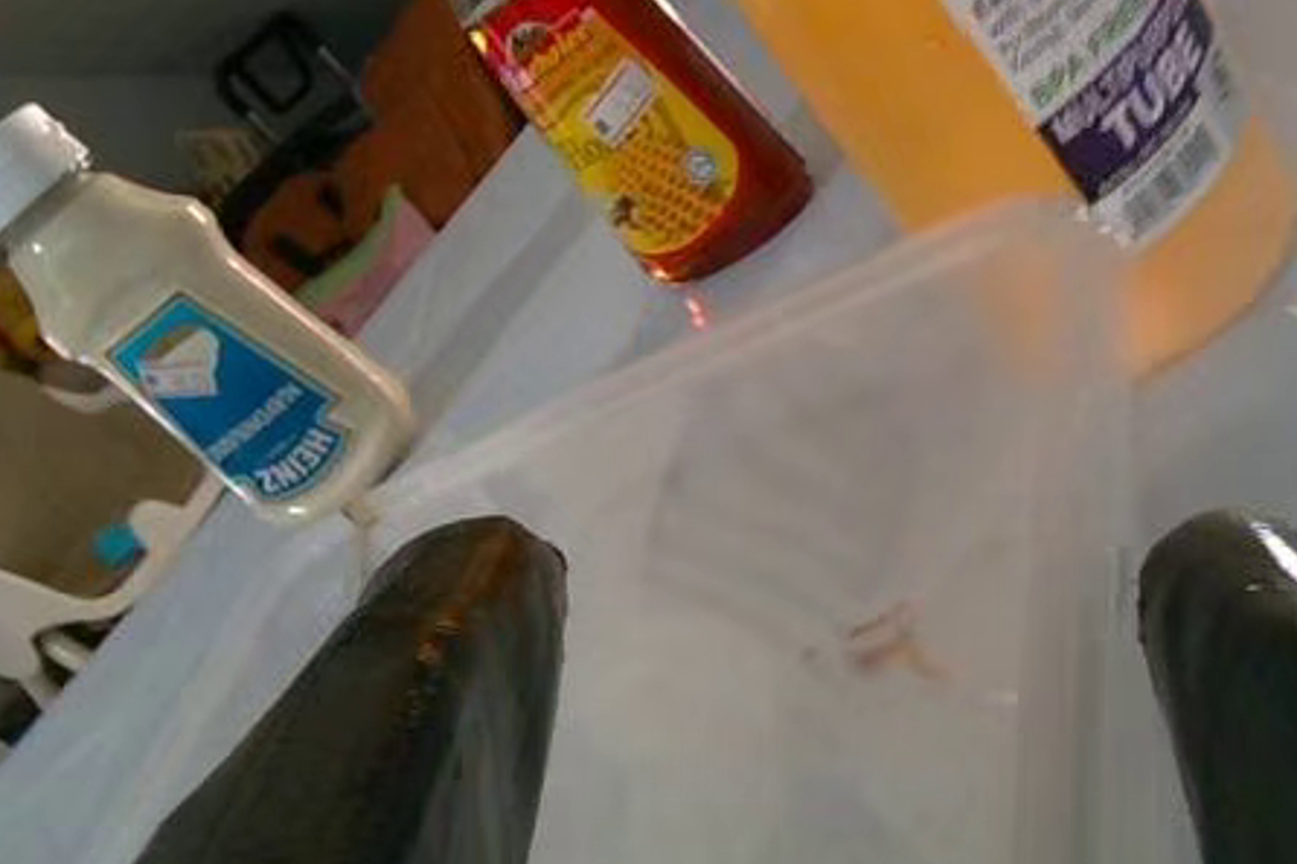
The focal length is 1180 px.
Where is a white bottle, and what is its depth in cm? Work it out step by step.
Location: (143, 295)
Edge pixels: (113, 379), (232, 248)
Apparent span = sqrt((232 - 113)**2 + (379 - 248)**2) = 177 px
Actual span ~ 5.2 cm
Depth = focal length * actual span / apparent span = 1180 * 5.2 / 177 = 34.7 cm
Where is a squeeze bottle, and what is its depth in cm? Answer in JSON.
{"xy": [693, 178], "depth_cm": 30.2}
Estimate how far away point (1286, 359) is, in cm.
15.8
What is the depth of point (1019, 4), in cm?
14.8
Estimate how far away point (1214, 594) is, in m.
0.088
